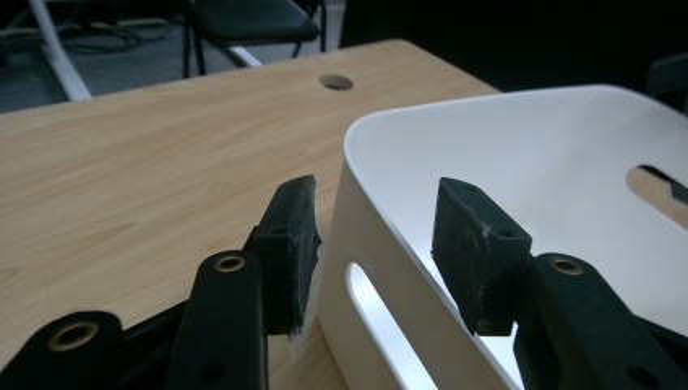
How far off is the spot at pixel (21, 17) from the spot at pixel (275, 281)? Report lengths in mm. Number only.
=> 2037
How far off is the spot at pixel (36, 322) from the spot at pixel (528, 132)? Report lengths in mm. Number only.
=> 337
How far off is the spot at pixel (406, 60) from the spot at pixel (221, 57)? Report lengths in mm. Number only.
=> 1368
